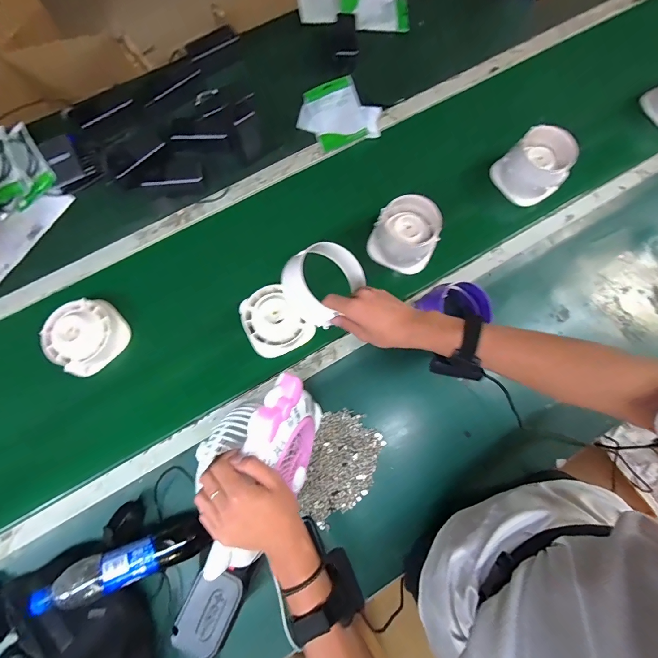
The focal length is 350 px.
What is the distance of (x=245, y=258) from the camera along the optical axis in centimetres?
116.3

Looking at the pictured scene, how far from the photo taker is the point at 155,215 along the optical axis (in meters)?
0.791

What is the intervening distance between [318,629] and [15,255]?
905 millimetres

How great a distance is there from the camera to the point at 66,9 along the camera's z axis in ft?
5.154

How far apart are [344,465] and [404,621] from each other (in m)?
0.262

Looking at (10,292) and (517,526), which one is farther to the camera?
(10,292)

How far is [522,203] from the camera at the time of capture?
33.58 inches

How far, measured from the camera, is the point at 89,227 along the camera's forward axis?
2.577ft

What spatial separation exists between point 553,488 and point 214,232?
1.058 metres

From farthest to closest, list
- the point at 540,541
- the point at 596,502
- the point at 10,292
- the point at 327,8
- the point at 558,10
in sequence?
1. the point at 558,10
2. the point at 327,8
3. the point at 10,292
4. the point at 596,502
5. the point at 540,541

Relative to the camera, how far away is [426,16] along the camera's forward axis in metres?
1.293

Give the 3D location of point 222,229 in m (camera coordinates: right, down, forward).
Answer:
(-0.340, -0.316, 1.117)

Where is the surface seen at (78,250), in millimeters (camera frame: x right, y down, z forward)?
(-557, -175, 780)

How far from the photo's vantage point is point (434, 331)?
0.440 meters

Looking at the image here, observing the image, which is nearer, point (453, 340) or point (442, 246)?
point (453, 340)

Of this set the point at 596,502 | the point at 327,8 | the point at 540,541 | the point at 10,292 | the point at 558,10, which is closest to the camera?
the point at 540,541

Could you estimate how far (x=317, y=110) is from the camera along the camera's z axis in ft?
2.775

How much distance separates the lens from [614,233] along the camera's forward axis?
79.8cm

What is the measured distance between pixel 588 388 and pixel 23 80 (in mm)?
1568

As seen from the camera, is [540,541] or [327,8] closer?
[540,541]

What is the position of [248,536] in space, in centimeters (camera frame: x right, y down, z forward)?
(-9.4, 24.4, 41.2)

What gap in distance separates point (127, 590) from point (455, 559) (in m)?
0.531

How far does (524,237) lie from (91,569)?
1.038m
